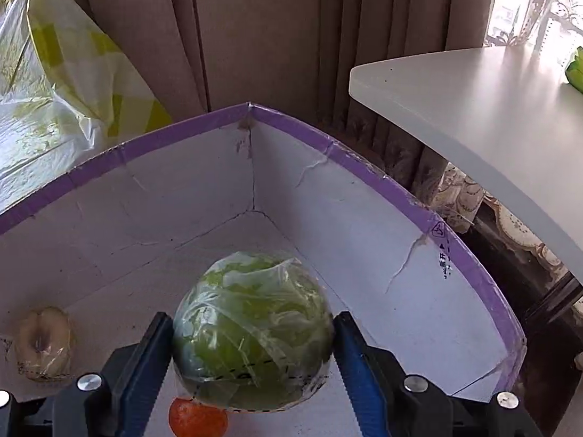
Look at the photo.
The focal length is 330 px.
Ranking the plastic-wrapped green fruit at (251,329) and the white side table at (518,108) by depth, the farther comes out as the white side table.
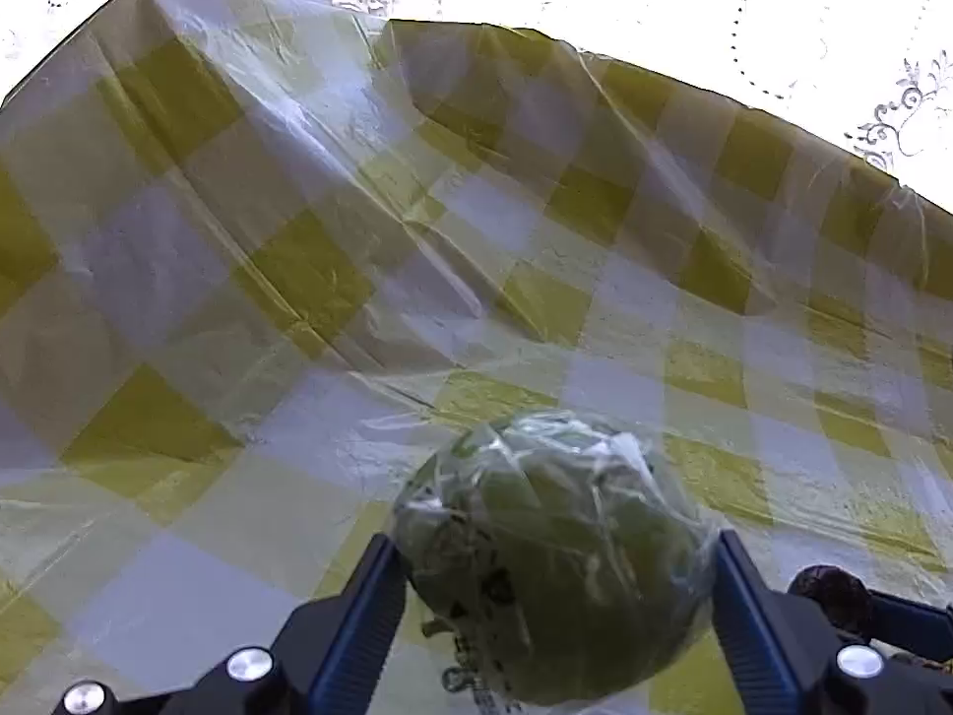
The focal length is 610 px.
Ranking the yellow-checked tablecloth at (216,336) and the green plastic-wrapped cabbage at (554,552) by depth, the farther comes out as the yellow-checked tablecloth.
